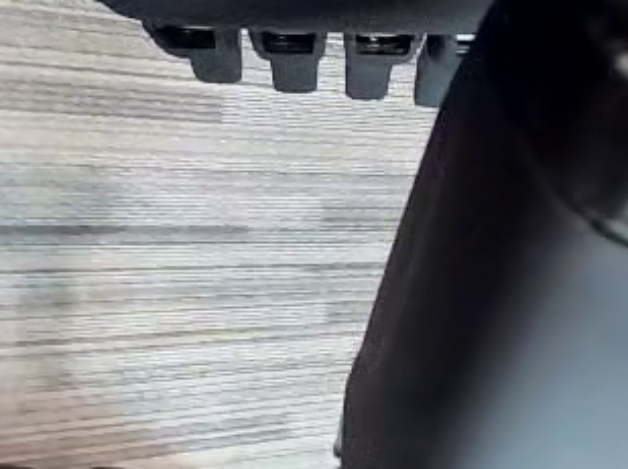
Of the spot at <458, 29> and the spot at <108, 193>, the one with the larger depth is the spot at <108, 193>.
The spot at <151, 319> is at a depth of 22.5 inches.
Of the spot at <124, 98> and the spot at <592, 252>, the camera is farther from the spot at <124, 98>.
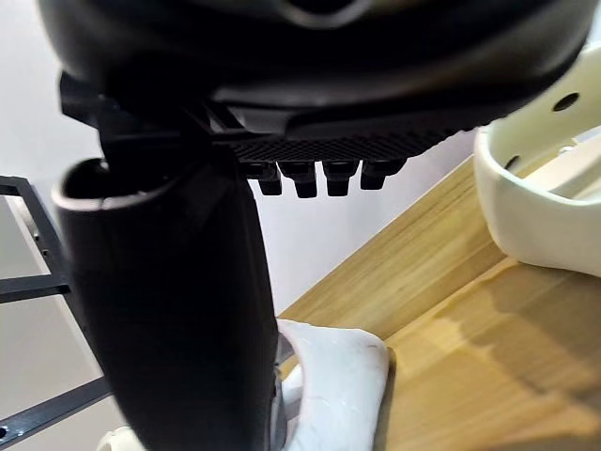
Of the spot at <487, 206> and the spot at <562, 256>, the one with the larger depth is the spot at <487, 206>.
The spot at <563, 235> is at a depth of 4.4 inches.
Of the spot at <327, 422> and the spot at <237, 326>, the camera is farther from the spot at <327, 422>.
